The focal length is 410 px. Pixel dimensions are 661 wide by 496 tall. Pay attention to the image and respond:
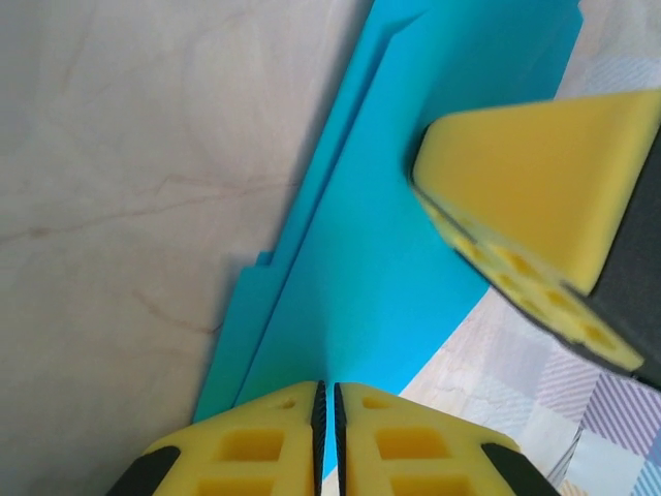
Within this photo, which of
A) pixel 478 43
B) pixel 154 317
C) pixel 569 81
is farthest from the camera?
pixel 569 81

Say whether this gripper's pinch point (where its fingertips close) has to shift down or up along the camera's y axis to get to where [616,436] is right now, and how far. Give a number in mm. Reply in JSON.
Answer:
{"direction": "down", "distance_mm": 227}

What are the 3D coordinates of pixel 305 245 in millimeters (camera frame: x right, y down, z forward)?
(-4, -1, 76)

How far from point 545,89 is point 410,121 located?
0.072m

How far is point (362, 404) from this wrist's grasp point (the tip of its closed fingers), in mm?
18

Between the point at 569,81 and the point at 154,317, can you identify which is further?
the point at 569,81

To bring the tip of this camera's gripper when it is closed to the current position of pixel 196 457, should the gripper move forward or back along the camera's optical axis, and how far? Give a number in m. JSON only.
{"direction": "back", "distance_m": 0.032}

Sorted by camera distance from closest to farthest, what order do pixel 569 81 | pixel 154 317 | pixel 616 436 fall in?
pixel 154 317 < pixel 569 81 < pixel 616 436

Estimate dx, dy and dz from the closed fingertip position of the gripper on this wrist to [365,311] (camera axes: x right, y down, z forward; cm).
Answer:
(0.9, -2.0, 0.4)

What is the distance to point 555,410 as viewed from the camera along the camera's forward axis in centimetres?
35.8

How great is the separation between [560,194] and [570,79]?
4.30 inches

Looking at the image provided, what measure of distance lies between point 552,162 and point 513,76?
0.181 ft

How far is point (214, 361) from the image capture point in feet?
0.230

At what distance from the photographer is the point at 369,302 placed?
0.316ft

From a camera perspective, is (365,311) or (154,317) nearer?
(154,317)

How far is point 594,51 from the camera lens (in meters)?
0.155

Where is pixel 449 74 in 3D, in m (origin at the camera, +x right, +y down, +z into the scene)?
(0.028, -0.038, 0.089)

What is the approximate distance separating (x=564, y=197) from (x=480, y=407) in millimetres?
156

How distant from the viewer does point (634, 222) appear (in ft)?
0.208

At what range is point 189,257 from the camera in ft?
0.201

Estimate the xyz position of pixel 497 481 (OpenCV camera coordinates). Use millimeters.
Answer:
(23, 31, 54)

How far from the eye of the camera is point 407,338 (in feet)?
0.375

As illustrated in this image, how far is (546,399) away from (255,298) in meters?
0.319

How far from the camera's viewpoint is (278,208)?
2.77 inches

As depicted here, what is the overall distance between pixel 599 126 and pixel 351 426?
63 mm

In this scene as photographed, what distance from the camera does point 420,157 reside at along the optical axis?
8.4 cm
